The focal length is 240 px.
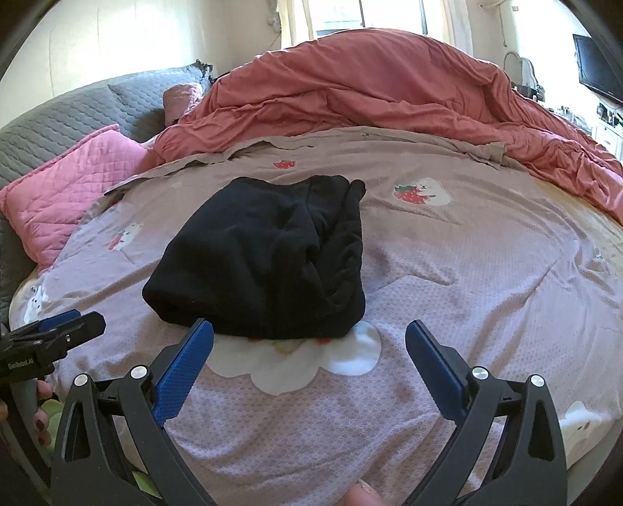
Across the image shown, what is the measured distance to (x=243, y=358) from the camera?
175 mm

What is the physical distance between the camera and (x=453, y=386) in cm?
6.1

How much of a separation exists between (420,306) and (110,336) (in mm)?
329

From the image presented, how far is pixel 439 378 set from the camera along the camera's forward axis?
0.07 meters

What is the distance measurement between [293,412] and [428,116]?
674 mm

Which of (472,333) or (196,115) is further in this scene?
(196,115)

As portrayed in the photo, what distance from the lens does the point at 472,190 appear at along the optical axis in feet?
1.06

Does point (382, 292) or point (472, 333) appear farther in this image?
point (382, 292)

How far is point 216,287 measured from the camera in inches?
7.23

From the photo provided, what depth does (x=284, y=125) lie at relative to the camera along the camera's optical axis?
2.114 ft

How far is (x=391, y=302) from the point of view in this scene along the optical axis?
195mm

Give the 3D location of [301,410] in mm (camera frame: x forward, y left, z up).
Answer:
(138, 5, -105)

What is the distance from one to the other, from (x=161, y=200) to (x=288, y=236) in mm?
476

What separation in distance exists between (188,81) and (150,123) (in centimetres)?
60.4

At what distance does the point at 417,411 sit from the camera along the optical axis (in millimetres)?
117

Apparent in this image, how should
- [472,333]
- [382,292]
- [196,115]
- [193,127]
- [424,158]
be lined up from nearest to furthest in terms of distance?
[472,333], [382,292], [424,158], [193,127], [196,115]

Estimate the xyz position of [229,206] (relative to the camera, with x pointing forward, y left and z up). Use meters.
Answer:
(0.255, 0.090, 0.056)

